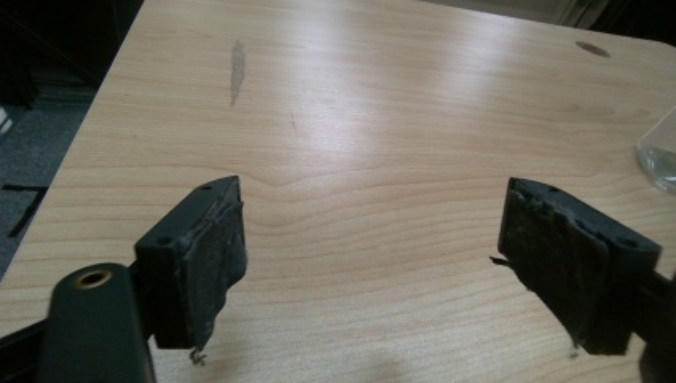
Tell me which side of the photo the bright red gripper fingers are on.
The gripper fingers are black, not bright red, and there is one on each side.

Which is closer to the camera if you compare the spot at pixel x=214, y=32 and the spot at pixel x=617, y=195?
the spot at pixel x=617, y=195

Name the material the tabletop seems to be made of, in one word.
Wood

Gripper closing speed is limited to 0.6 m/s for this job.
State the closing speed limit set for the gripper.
0.6 m/s

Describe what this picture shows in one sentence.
Two black gripper fingers are held open above a light wood-grain table, with part of a clear container at the right edge.

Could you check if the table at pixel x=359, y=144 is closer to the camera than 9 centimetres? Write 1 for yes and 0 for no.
0

